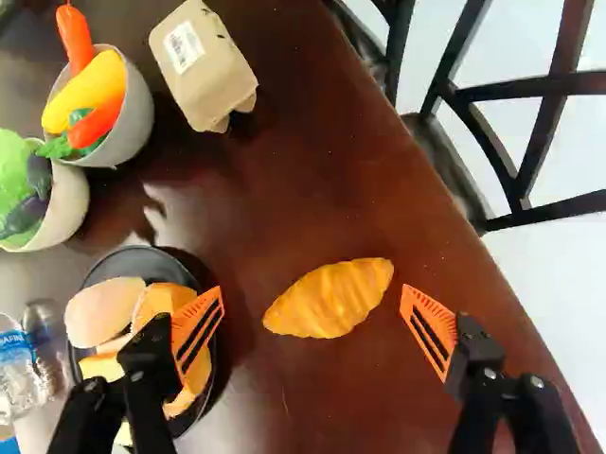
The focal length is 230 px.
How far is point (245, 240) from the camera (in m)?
0.287
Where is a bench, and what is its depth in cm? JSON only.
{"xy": [312, 199], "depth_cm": 27.0}
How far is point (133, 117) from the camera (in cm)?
28.8
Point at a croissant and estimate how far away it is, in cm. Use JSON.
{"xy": [329, 300], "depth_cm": 20.9}
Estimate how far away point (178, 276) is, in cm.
29.8
